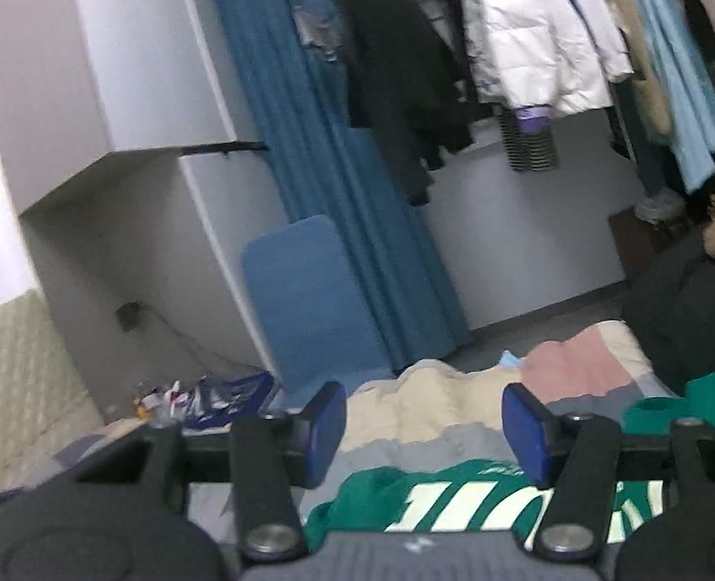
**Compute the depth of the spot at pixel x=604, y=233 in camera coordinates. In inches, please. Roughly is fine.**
Approximately 99 in.

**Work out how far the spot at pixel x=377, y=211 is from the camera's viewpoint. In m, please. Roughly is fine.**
Approximately 2.50 m.

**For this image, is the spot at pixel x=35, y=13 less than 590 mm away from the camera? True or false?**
False.

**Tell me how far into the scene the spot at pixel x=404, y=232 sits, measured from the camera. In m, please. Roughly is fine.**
Approximately 2.53 m.

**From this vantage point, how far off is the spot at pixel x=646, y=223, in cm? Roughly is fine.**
Approximately 209 cm.

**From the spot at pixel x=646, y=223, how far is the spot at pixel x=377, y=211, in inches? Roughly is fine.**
Approximately 52 in.

